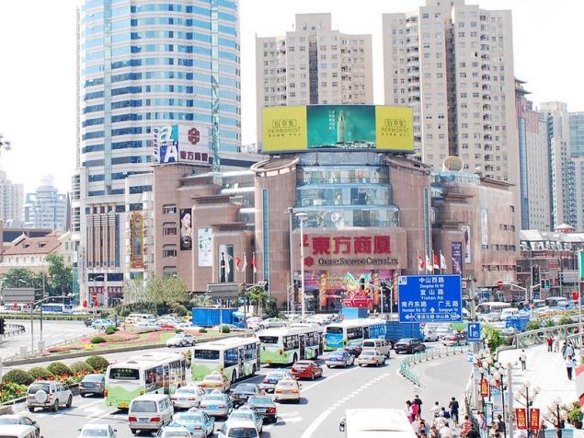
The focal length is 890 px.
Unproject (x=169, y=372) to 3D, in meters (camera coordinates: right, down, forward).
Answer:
(-6.39, 8.00, 46.75)

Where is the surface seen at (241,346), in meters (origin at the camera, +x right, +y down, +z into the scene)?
(-3.14, 7.90, 55.44)

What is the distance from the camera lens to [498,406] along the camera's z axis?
1714 inches

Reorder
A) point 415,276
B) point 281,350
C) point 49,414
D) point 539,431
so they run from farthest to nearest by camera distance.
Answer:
point 281,350, point 415,276, point 49,414, point 539,431

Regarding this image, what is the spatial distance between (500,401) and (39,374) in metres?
25.4

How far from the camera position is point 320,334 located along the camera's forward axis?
231 ft

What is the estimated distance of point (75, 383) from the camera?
166 feet

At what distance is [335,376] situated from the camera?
59.3 meters

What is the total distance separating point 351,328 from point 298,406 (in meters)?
30.0

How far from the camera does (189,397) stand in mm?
43753

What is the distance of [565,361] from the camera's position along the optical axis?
63.0m

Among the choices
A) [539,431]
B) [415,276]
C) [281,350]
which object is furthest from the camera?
[281,350]

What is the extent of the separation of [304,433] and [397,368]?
89.9 feet

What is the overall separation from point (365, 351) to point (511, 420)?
34638 mm

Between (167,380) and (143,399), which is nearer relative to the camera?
(143,399)

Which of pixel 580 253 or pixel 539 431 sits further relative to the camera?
pixel 580 253

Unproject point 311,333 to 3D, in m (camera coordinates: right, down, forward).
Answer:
(1.47, 8.68, 67.67)

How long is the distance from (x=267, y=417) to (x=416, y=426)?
7.70 meters

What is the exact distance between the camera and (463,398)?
48.3m

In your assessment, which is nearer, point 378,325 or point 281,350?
point 281,350

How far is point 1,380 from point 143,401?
517 inches

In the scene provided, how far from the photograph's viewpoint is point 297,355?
6444 centimetres

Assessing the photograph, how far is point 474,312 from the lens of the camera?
4976 cm
